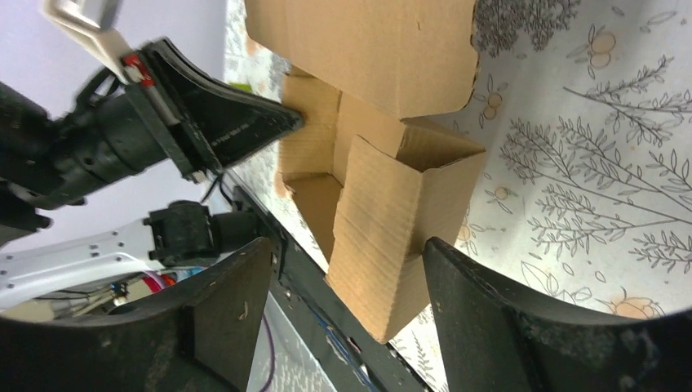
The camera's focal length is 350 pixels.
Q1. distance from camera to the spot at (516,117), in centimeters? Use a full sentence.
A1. The depth of the spot at (516,117) is 21.0 cm.

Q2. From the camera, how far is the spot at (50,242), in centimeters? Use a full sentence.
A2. The spot at (50,242) lies at roughly 67.3 cm from the camera.

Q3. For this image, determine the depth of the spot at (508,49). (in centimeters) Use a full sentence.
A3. From the lens, the spot at (508,49) is about 21.0 cm away.

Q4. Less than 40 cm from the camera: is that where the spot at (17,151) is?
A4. Yes.

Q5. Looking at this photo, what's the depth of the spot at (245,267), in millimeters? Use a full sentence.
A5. The spot at (245,267) has a depth from the camera of 110 mm.

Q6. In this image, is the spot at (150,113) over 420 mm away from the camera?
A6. No.

